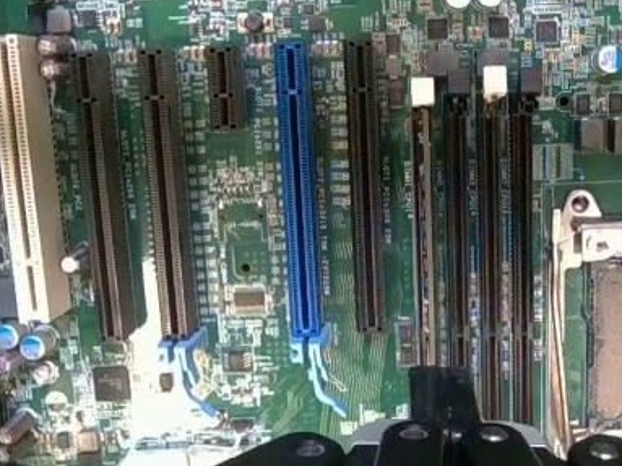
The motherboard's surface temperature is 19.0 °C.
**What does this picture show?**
It shows a close view of a green computer motherboard with expansion and memory slots, and a black gripper at the bottom edge.

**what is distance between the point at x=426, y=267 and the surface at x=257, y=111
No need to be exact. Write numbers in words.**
Seven centimetres.

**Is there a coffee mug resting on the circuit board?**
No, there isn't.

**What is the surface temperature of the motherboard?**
19.0 °C

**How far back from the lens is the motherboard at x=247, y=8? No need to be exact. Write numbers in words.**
Twenty centimetres.

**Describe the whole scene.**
A green computer motherboard fills the view, with a row of long expansion slots in cream, black and blue on the left and center. To the right are tall memory slots with white and black latches, and a metal-framed socket at the right edge. Part of a black gripper reaches in from the bottom.

